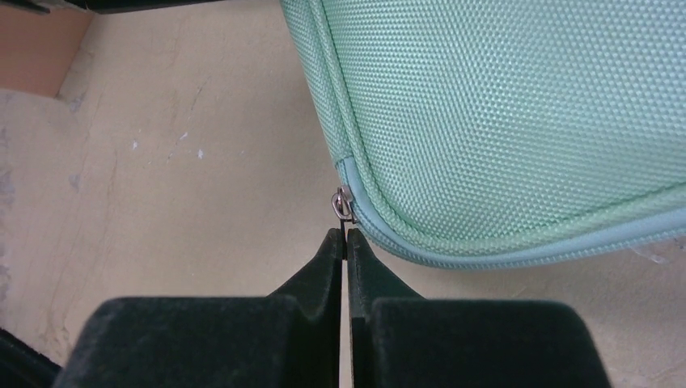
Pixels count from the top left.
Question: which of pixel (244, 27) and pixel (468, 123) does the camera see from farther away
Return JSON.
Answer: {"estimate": "pixel (244, 27)"}

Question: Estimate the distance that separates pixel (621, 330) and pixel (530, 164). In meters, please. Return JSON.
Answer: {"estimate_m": 0.123}

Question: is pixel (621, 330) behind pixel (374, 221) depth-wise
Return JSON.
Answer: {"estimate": true}

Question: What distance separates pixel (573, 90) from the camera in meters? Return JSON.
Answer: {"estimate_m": 0.097}

